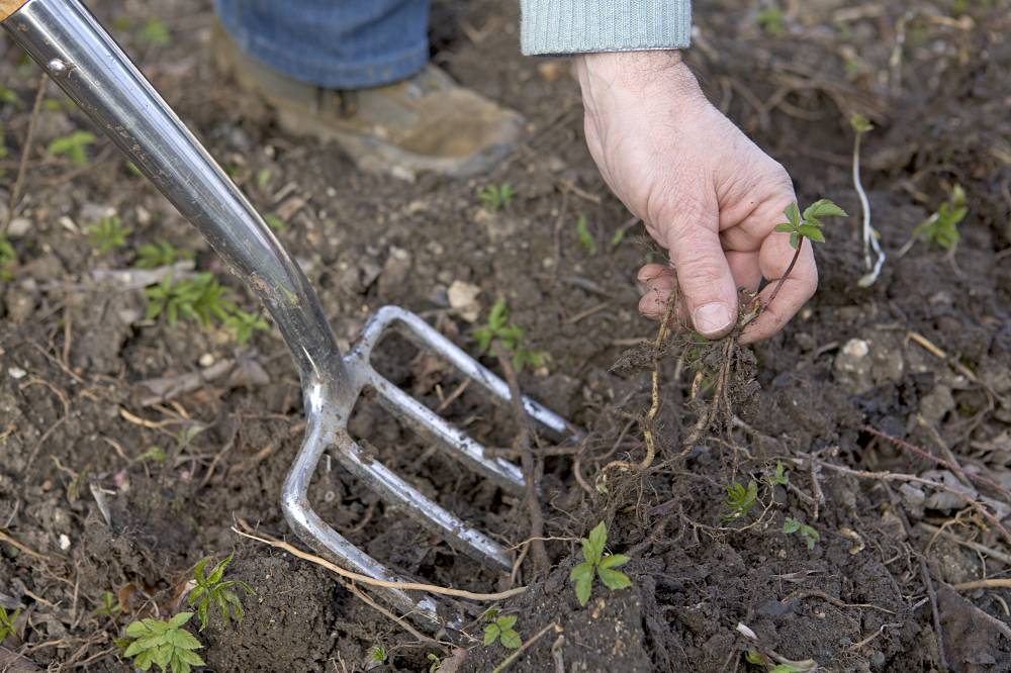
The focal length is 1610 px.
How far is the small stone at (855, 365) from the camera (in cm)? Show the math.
Edge pixels: (855, 337), (855, 392)
Actual span ≈ 3.2 cm
Span in pixels = 392 - 337 = 55 px
Distance from the camera = focal length * actual span / span in pixels = 1610 * 3.2 / 55 = 93.7 cm
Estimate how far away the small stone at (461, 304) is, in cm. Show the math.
Edge pixels: (463, 281), (463, 319)
Actual span ≈ 2.4 cm
Span in pixels = 319 - 281 = 38 px
Distance from the camera = focal length * actual span / span in pixels = 1610 * 2.4 / 38 = 101.7 cm
